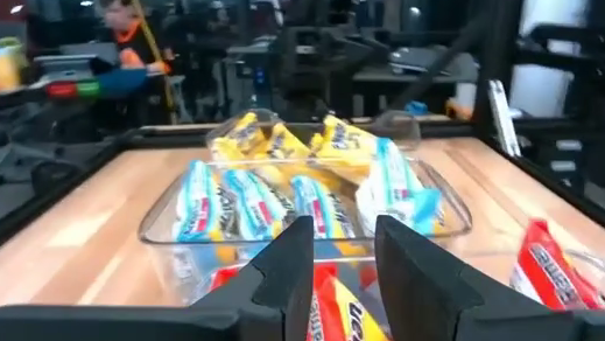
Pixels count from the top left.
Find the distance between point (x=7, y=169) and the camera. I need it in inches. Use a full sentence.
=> Point (x=7, y=169) has a depth from the camera of 118.5 in.
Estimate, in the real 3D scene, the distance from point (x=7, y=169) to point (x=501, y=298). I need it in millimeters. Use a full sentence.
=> The 3D distance between point (x=7, y=169) and point (x=501, y=298) comes to 3793 mm.
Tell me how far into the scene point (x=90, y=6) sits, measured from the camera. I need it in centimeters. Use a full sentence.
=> The estimated depth of point (x=90, y=6) from the camera is 278.0 cm.
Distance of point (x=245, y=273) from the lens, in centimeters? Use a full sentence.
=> Looking through the camera, point (x=245, y=273) is about 7.0 cm away.
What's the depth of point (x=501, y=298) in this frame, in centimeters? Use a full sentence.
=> From where the picture was taken, point (x=501, y=298) is about 6.1 cm away.
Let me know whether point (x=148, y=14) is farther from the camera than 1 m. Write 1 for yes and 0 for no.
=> 1
